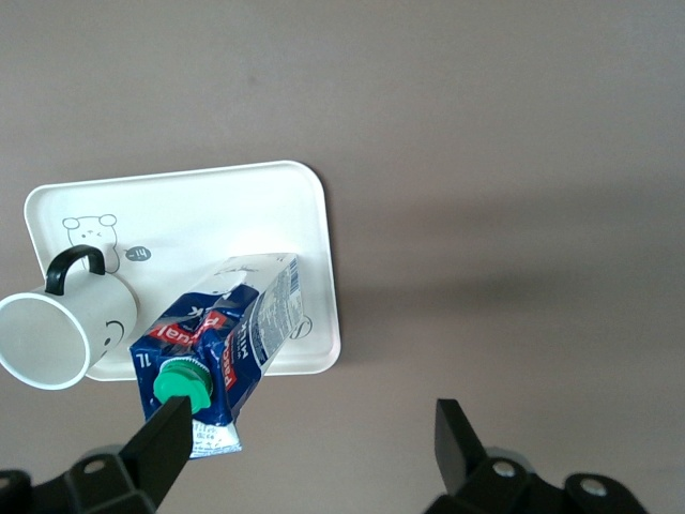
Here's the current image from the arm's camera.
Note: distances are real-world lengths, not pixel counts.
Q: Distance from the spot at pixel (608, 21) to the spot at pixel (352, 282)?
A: 310 mm
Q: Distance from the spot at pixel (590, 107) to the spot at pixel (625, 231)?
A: 118 mm
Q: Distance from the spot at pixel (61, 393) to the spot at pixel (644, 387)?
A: 648 mm
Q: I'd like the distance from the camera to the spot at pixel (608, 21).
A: 333 mm
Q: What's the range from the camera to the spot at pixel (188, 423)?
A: 148 mm
